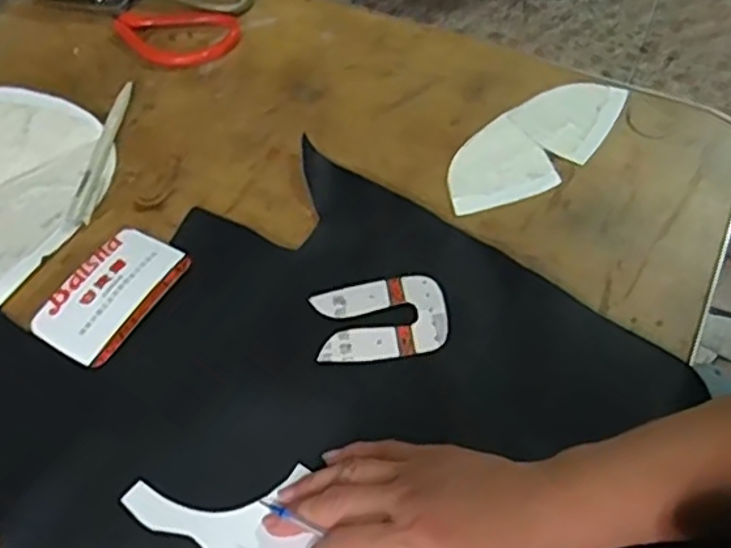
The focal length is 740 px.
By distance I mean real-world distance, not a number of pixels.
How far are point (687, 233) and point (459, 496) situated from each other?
0.789ft

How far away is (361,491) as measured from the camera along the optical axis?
373 mm

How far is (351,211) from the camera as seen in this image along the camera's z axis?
1.653ft

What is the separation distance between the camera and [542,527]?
1.117ft

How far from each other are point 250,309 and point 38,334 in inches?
5.16

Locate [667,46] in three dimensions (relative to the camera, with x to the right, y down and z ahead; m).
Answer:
(0.542, -0.409, 1.295)

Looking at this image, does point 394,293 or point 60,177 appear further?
point 60,177

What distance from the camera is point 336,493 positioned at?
378mm

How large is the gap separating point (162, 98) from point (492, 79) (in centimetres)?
25.0

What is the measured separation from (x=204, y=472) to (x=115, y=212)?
0.647 feet

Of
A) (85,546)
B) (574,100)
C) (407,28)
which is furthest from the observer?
(407,28)

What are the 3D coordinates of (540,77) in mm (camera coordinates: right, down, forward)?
(132, -147, 547)

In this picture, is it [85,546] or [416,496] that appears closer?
[416,496]

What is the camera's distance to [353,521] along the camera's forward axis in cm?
36.7

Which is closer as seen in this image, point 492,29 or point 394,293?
point 394,293

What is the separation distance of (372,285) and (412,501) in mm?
151

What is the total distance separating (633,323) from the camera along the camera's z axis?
0.443 meters

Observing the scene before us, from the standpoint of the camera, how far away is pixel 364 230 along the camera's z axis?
49.5 centimetres

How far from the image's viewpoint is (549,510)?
0.342m

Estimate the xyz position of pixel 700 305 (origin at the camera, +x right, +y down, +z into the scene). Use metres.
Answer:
(0.206, 0.019, 0.443)

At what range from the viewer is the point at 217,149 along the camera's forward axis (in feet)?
1.772

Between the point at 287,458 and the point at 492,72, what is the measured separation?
12.74 inches

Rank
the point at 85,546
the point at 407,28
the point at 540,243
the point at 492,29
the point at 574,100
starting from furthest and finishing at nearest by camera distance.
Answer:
1. the point at 492,29
2. the point at 407,28
3. the point at 574,100
4. the point at 540,243
5. the point at 85,546
